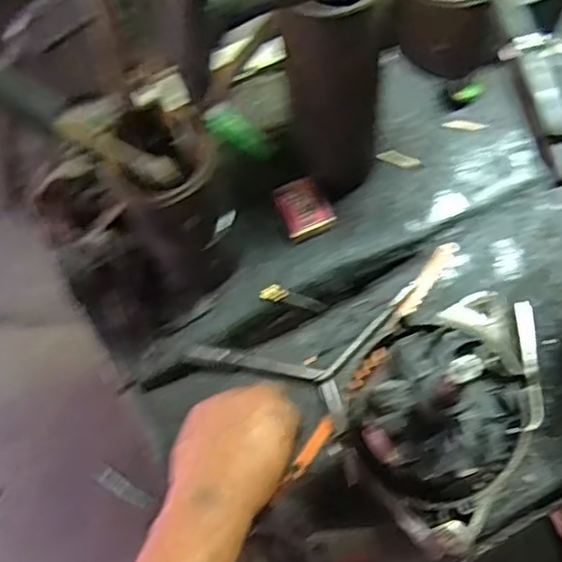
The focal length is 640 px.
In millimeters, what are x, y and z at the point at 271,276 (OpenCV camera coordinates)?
(-7, -1, 664)

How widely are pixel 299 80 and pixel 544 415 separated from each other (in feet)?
1.221

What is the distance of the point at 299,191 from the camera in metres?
0.659

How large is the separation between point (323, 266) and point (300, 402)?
0.464 feet

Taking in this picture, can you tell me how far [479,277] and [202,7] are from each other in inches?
14.40

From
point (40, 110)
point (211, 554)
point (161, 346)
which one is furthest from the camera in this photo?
point (161, 346)

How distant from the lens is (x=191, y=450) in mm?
495

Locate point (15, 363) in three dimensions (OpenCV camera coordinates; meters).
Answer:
(-0.638, 0.214, 1.665)

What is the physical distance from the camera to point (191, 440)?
50.4 centimetres

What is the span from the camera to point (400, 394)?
411mm

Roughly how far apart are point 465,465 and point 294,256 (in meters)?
0.330

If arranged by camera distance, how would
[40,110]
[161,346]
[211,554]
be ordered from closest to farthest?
[211,554], [40,110], [161,346]

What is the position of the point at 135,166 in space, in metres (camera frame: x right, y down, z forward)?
(-0.106, -0.081, 0.528)

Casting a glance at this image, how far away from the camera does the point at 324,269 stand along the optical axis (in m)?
0.665

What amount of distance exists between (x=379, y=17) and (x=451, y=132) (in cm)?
23.5

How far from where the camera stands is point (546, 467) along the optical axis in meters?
0.567

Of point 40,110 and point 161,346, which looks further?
point 161,346

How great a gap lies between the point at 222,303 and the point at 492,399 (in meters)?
0.325

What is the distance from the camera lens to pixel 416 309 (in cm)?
62.9

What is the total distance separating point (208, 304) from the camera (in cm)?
65.5

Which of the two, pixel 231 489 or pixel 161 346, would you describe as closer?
pixel 231 489

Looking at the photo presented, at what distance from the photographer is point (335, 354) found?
62.2 centimetres
